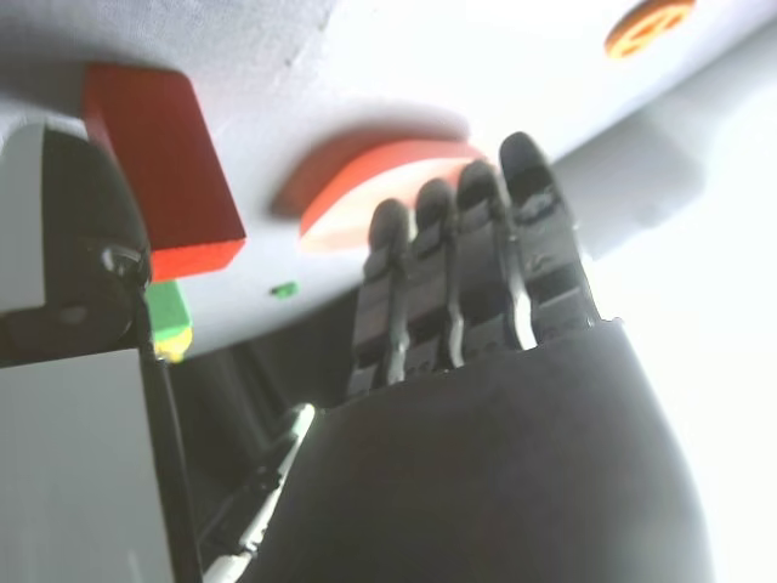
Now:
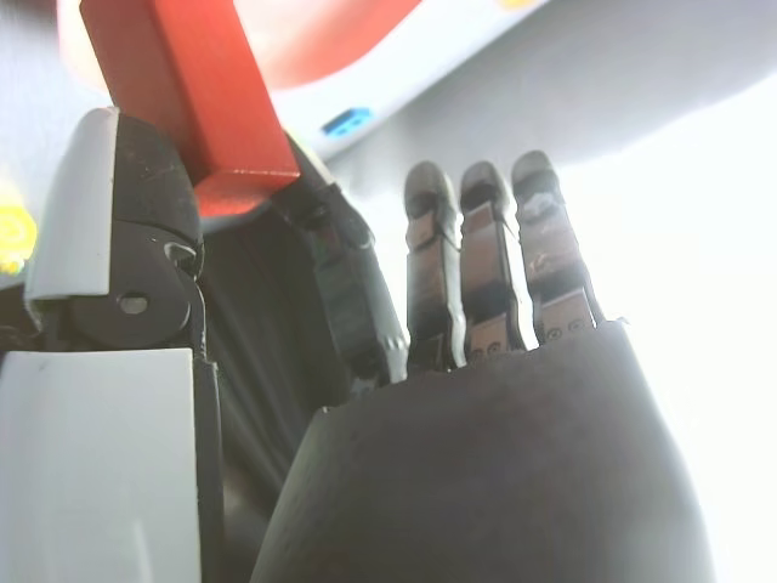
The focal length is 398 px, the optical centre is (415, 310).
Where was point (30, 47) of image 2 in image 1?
[263, 227]
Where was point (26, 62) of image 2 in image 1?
[255, 234]
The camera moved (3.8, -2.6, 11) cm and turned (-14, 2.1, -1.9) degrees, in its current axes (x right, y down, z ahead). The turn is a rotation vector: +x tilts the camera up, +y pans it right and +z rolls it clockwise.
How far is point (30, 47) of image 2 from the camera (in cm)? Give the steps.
In image 1: (263, 227)
Lens distortion: too large to triangulate
Depth ~ 15.7 cm
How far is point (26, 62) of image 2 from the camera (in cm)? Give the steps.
In image 1: (255, 234)
Lens distortion: too large to triangulate
Depth ~ 16.4 cm
